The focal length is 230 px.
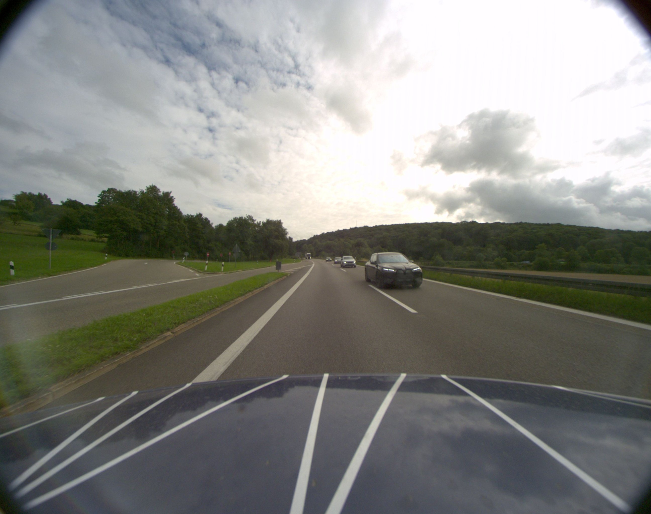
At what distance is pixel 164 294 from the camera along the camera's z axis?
10660 millimetres

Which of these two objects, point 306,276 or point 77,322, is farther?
point 306,276

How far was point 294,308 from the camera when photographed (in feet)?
24.9

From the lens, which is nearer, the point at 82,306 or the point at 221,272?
the point at 82,306

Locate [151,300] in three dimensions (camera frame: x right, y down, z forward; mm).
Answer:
(-7126, 1651, 9300)

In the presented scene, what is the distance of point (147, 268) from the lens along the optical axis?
25304 mm

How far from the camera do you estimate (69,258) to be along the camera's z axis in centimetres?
2926

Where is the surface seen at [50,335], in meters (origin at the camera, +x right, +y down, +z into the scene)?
(-6.24, 1.71, 5.17)

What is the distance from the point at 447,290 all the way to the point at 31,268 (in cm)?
3094

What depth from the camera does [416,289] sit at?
10705mm

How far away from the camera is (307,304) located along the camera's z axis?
808cm

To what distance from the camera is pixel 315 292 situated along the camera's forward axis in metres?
10.9

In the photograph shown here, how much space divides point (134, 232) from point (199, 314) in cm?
6373

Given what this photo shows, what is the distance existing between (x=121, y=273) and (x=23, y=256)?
56.3 ft

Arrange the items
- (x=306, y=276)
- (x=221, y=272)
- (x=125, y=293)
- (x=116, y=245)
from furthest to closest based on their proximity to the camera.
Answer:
1. (x=116, y=245)
2. (x=221, y=272)
3. (x=306, y=276)
4. (x=125, y=293)

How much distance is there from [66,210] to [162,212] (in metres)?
55.1

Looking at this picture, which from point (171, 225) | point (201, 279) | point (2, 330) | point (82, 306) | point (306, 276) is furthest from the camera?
point (171, 225)

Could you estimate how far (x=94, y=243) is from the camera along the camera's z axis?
69.2 metres

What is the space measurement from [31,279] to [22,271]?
5.10 meters

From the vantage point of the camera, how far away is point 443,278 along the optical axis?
42.1 feet

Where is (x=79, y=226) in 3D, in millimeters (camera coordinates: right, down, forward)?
(-85832, -11535, 79299)

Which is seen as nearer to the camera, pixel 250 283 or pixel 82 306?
pixel 82 306

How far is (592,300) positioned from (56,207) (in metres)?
119
